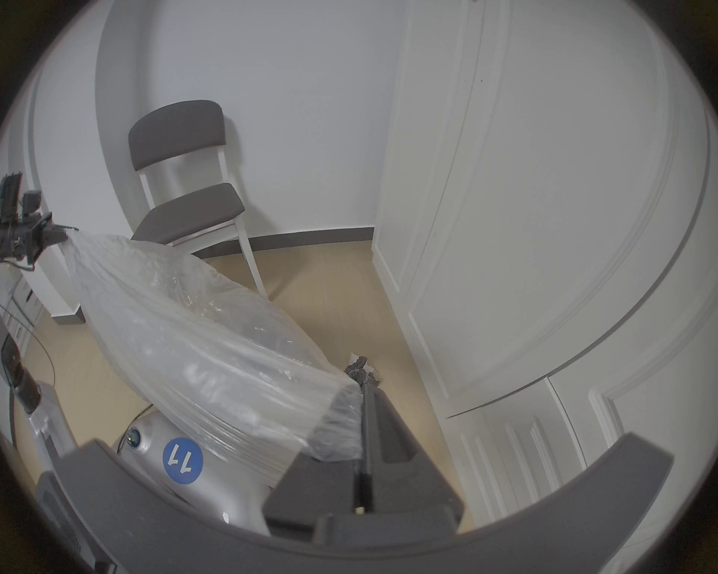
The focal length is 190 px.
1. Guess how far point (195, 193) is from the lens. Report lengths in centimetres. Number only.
56.9
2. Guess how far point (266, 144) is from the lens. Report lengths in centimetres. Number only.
66.8
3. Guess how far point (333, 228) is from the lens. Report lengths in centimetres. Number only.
107.2
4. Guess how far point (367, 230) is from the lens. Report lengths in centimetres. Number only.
114.0
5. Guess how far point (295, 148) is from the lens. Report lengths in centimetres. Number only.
71.7
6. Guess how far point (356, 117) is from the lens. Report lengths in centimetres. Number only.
67.1
